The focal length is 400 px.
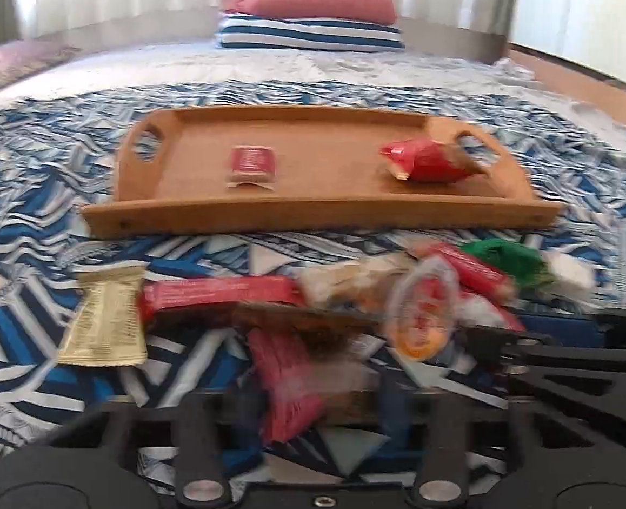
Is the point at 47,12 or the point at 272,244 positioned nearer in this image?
the point at 272,244

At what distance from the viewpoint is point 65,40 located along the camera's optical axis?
130.7 cm

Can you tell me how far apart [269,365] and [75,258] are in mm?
166

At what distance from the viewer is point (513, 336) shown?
0.152 m

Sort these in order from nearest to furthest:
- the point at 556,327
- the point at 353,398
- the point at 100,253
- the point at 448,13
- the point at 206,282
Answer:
the point at 353,398 < the point at 556,327 < the point at 206,282 < the point at 100,253 < the point at 448,13

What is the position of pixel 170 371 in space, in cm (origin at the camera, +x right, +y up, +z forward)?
(-6.4, -5.1, 16.6)

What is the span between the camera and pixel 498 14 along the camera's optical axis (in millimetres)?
1526

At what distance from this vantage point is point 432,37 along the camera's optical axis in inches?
62.50

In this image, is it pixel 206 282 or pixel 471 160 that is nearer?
pixel 206 282

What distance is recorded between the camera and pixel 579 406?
0.284 ft

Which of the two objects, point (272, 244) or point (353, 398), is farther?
point (272, 244)

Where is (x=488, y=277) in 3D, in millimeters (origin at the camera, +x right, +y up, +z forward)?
(92, -11, 198)

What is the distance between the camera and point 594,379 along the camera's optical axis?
0.298ft

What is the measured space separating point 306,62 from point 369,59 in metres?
0.273

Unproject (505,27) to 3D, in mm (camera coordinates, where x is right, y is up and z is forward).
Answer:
(888, 1078, 1519)

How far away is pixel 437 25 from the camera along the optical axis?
5.101 ft

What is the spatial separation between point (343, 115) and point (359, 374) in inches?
15.50

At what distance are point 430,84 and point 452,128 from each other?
1.603 feet

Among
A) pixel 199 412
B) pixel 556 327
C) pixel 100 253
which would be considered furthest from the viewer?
pixel 100 253

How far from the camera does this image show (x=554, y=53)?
3.843 ft

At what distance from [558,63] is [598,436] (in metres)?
1.604

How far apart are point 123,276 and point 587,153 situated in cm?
66.5

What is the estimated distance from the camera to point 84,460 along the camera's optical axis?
0.059m
